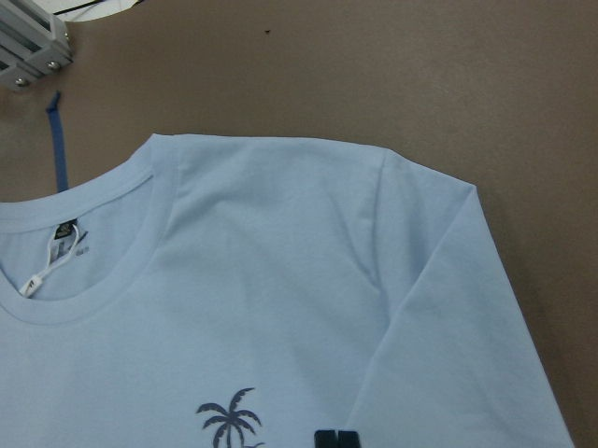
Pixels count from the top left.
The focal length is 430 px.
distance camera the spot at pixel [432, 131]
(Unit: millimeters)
Somewhere near 254 millimeters.

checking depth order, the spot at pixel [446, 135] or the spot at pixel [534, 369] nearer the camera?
Pretty sure it's the spot at pixel [534, 369].

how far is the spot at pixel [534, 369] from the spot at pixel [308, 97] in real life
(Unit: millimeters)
roughly 200 millimeters

